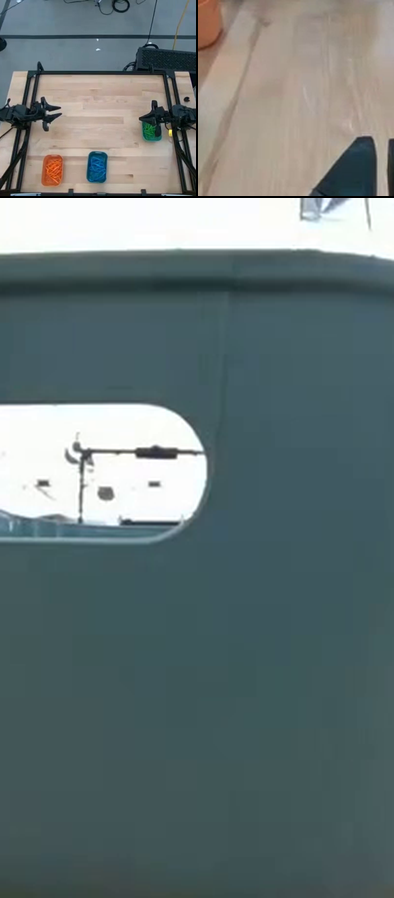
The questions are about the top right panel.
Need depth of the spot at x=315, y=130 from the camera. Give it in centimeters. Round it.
36 centimeters
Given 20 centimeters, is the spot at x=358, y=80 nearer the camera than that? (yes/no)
no
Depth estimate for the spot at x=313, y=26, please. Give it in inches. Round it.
22 inches
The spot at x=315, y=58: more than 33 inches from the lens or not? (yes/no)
no
